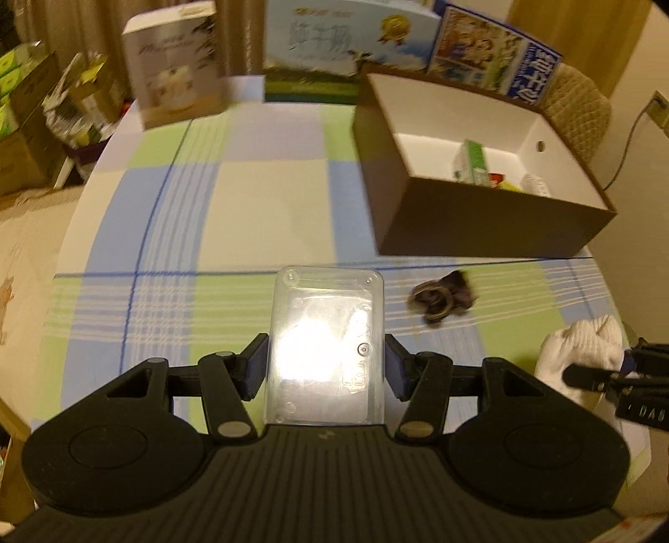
For this image, determine the depth of pixel (x=143, y=337).
Answer:
0.253 m
For the log: distance between pixel (x=495, y=74) and pixel (x=327, y=8)?
Answer:
0.357 m
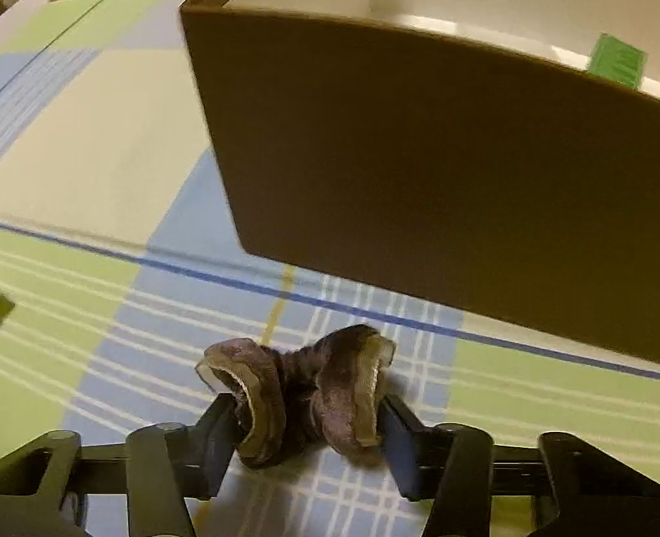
For this image, determine the depth of pixel (x=269, y=165).
Answer:
0.159 m
For the log: distance between pixel (x=384, y=44) and pixel (x=655, y=167)?
Answer:
0.077 m
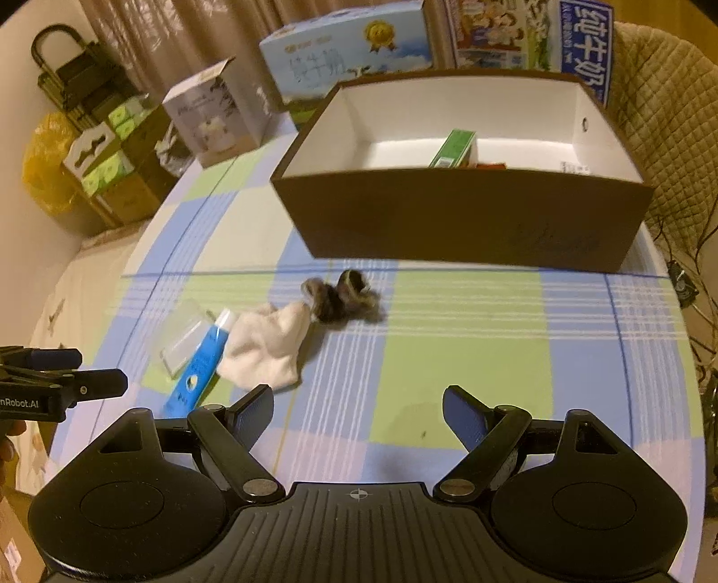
For this image, determine the depth of pixel (x=362, y=53).
Answer:
0.404 m
For the log: distance between pixel (x=288, y=80) and pixel (x=418, y=231)?
Answer:
0.401 m
